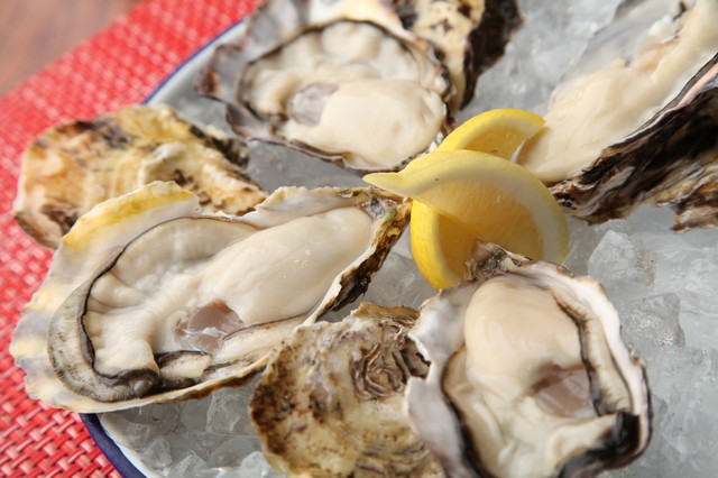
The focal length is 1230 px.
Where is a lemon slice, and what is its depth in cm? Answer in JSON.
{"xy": [475, 211], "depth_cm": 32.6}
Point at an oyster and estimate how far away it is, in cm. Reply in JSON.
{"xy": [193, 291], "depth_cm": 33.9}
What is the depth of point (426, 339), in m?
0.296
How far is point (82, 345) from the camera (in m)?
0.320
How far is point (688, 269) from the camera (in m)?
0.332
